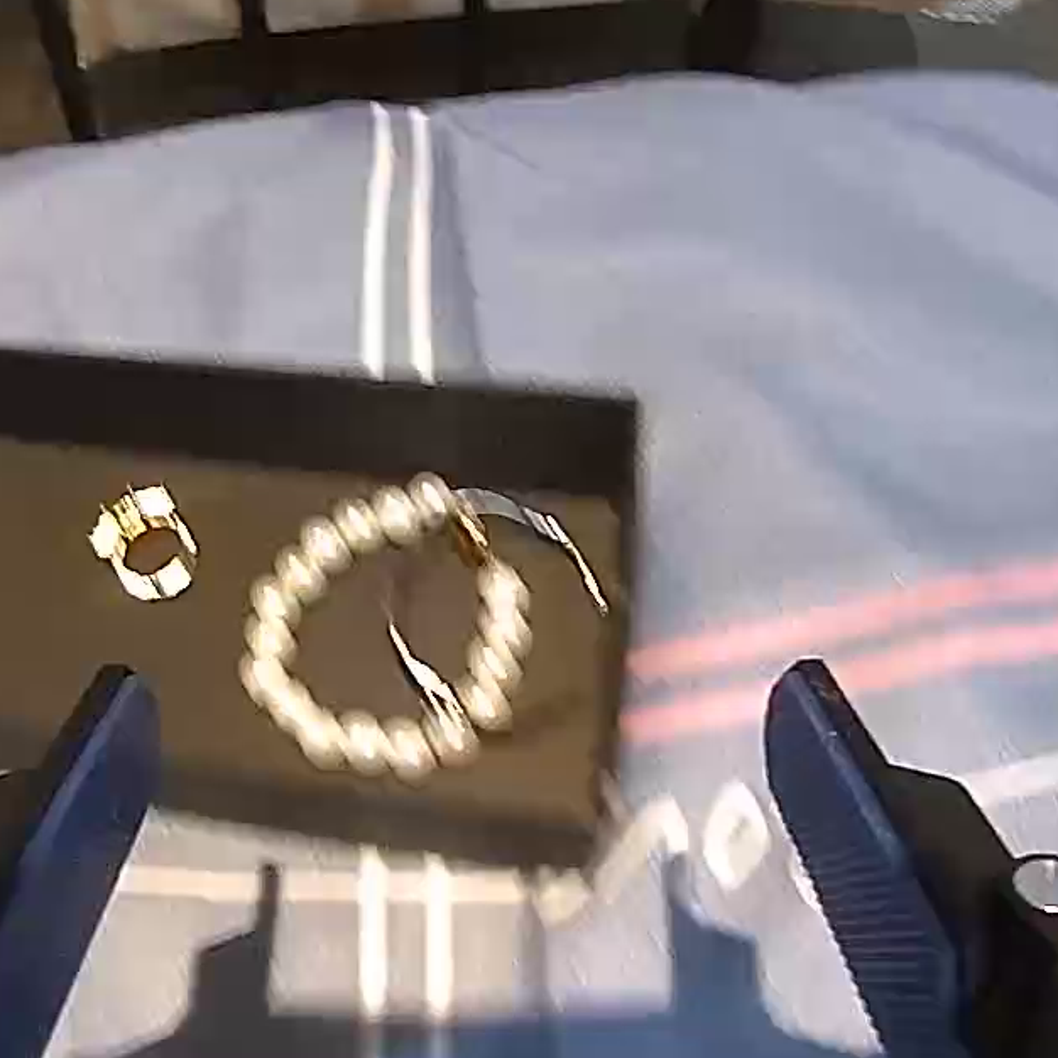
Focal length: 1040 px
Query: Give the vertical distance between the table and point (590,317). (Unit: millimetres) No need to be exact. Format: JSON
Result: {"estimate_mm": 0}
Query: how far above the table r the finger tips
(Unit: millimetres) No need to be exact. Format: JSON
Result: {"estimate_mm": 82}
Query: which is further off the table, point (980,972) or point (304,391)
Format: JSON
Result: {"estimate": "point (980,972)"}
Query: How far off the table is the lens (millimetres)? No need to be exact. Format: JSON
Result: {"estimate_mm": 206}
